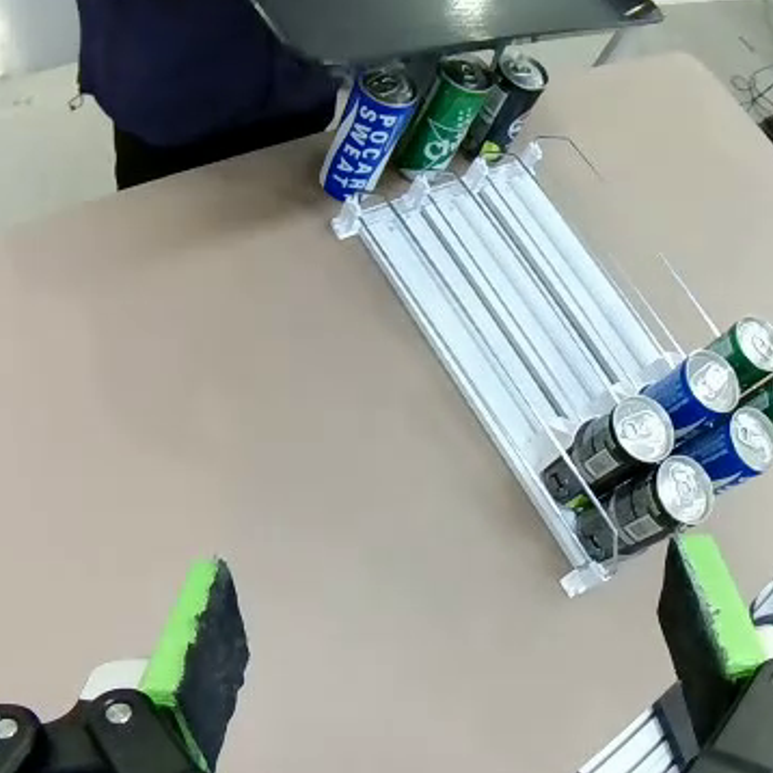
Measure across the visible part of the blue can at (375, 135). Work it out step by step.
Real size ≈ 4.9 cm
Endpoints: (341, 122), (395, 144)
Size in the image = √((395 − 341)² + (144 − 122)²) = 58 px
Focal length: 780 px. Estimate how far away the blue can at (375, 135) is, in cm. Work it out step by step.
Depth = focal length × real size / size in the image = 780 × 4.9 / 58 = 65.9 cm
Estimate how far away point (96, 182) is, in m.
1.645
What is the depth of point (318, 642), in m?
0.520
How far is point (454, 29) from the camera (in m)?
0.585
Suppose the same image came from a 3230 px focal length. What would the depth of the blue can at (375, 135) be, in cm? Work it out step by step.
Depth = focal length × real size / size in the image = 3230 × 4.9 / 58 = 272.9 cm
